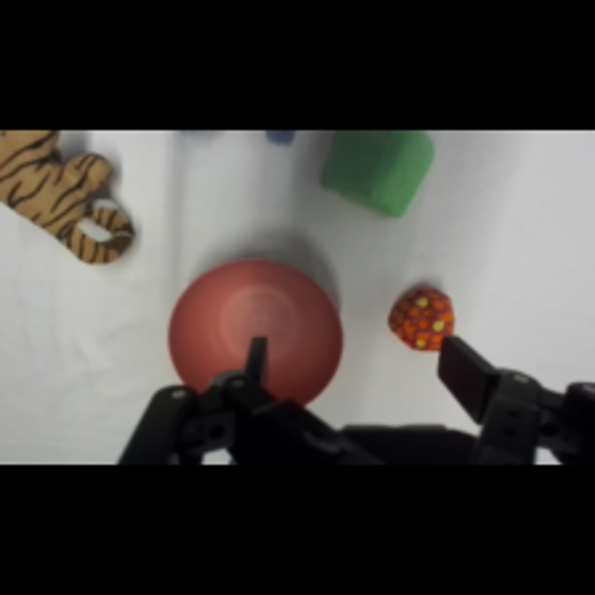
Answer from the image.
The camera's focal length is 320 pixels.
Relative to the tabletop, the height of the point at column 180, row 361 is 0.056 m.
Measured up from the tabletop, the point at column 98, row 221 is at 0.040 m.
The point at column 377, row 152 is 0.045 m above the tabletop.
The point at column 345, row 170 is 0.031 m above the tabletop.
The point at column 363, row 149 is 0.039 m above the tabletop.
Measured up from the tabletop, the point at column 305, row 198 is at 0.000 m.
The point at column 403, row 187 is 0.032 m above the tabletop.
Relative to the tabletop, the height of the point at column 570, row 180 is 0.000 m.
